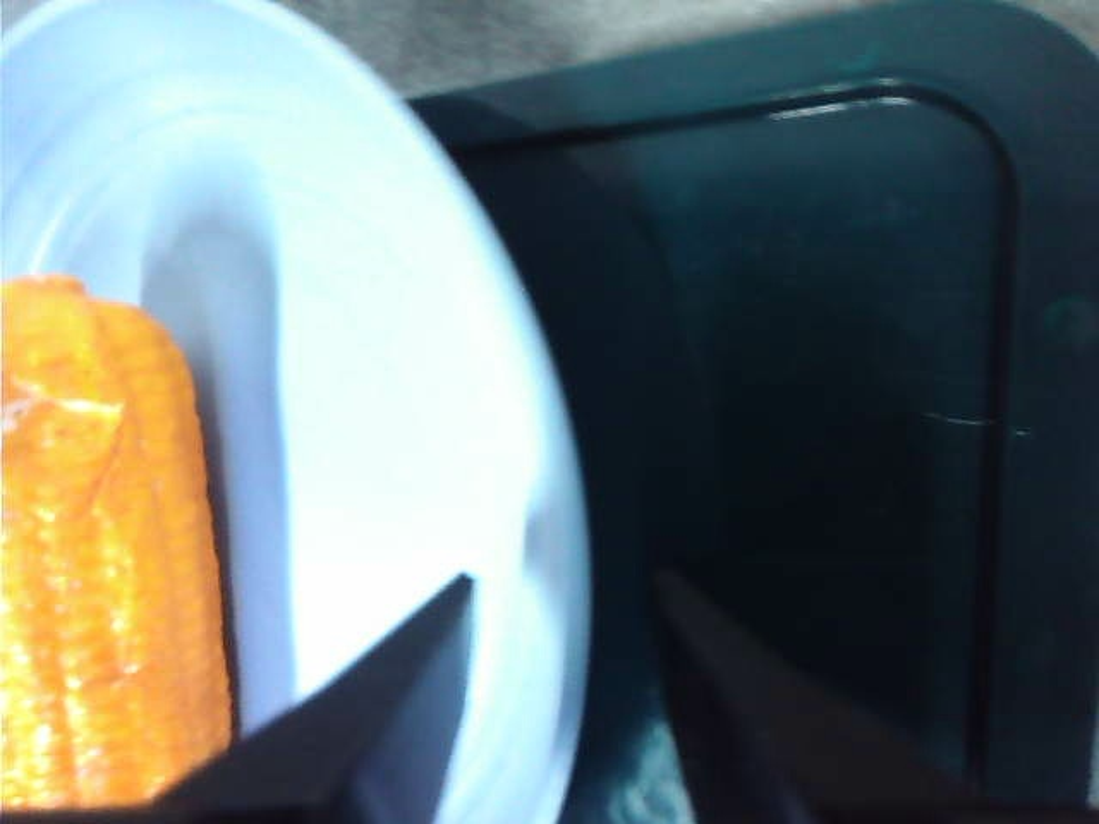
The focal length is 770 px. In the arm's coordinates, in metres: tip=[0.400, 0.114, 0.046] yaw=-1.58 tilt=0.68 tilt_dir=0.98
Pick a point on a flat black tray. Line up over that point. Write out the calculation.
Flat black tray: pixel (825, 344)
Where the gripper would land: (569, 595)
Offset right in the image ≈ 0.036 m
Offset up in the image ≈ 0.039 m
Image right, in the arm's axes = (cos(yaw), sin(yaw)) = (cos(-1.58), sin(-1.58)) = (-0.009, -1.000)
Image up, in the arm's axes = (-sin(yaw), cos(yaw)) = (1.000, -0.009)
Move = offset right × image right + offset up × image up = 0.036 × (-0.009, -1.000) + 0.039 × (1.000, -0.009) = (0.039, -0.036) m
Target = tip + move = (0.400, 0.114) + (0.039, -0.036) = (0.439, 0.078) m
Length of the move = √(0.039² + (-0.036)²) = 0.053 m
Lined up already (within 0.02 m)? 0.053 ≥ 0.02, so no
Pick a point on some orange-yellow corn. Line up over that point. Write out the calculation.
Orange-yellow corn: pixel (103, 550)
Where the gripper would land: (569, 595)
Offset right in the image ≈ -0.084 m
Offset up in the image ≈ 0.002 m
Image right, in the arm's axes = (cos(yaw), sin(yaw)) = (cos(-1.58), sin(-1.58)) = (-0.009, -1.000)
Image up, in the arm's axes = (-sin(yaw), cos(yaw)) = (1.000, -0.009)
Move = offset right × image right + offset up × image up = -0.084 × (-0.009, -1.000) + 0.002 × (1.000, -0.009) = (0.003, 0.084) m
Target = tip + move = (0.400, 0.114) + (0.003, 0.084) = (0.403, 0.198) m
Length of the move = √(0.003² + 0.084²) = 0.084 m
Lined up already (within 0.02 m)? 0.084 ≥ 0.02, so no
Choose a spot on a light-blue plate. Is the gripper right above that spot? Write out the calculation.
Light-blue plate: pixel (378, 344)
Where the gripper would land: (569, 595)
Offset right in the image ≈ -0.046 m
Offset up in the image ≈ 0.042 m
Image right, in the arm's axes = (cos(yaw), sin(yaw)) = (cos(-1.58), sin(-1.58)) = (-0.009, -1.000)
Image up, in the arm's axes = (-sin(yaw), cos(yaw)) = (1.000, -0.009)
Move = offset right × image right + offset up × image up = -0.046 × (-0.009, -1.000) + 0.042 × (1.000, -0.009) = (0.042, 0.046) m
Target = tip + move = (0.400, 0.114) + (0.042, 0.046) = (0.442, 0.160) m
Length of the move = √(0.042² + 0.046²) = 0.062 m
Lined up (within 0.02 m)? 0.062 ≥ 0.02, so no
